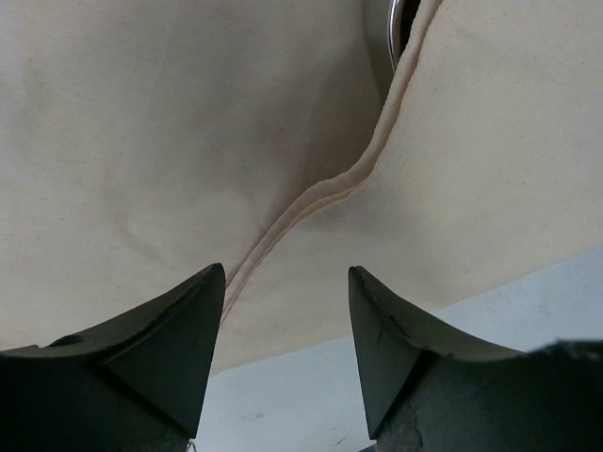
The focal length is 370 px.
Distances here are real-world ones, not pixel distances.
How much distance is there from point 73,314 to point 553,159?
0.811 ft

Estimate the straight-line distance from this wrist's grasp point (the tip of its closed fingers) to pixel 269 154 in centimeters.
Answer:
5.9

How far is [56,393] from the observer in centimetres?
5.1

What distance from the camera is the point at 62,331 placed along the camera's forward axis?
20.7 cm

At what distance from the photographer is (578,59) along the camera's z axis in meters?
0.128

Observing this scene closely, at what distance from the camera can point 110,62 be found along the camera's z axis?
140mm

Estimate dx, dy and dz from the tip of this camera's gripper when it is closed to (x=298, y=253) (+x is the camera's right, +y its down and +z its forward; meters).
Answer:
(0.004, -0.005, 0.043)

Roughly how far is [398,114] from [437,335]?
0.079 metres

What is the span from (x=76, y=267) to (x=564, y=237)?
0.243 meters

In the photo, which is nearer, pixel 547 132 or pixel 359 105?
pixel 547 132

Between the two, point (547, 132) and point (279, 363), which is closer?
point (547, 132)

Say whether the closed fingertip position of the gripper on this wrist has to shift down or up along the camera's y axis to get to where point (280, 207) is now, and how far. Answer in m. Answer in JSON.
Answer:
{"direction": "up", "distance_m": 0.029}

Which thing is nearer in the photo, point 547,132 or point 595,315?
point 547,132

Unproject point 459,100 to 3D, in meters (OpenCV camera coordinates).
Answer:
(0.055, -0.045, 0.128)

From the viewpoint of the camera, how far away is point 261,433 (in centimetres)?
31.4

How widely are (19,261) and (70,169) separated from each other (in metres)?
0.058

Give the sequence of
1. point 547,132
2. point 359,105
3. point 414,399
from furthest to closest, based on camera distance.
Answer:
1. point 359,105
2. point 547,132
3. point 414,399

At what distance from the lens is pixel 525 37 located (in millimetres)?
118

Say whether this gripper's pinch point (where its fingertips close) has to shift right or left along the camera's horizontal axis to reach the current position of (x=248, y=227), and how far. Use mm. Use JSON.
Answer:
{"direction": "left", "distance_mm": 22}

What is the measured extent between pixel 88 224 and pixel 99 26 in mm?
87

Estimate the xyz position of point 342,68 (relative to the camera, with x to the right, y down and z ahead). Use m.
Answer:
(0.019, -0.070, 0.160)

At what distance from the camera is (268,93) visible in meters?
0.160

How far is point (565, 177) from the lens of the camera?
0.521 ft

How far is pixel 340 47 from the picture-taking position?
6.12 inches

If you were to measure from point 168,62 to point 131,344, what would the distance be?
0.115m

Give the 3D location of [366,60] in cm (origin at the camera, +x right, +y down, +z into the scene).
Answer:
(2.9, -7.4, 16.1)

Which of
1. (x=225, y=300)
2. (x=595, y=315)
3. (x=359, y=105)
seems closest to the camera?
(x=359, y=105)
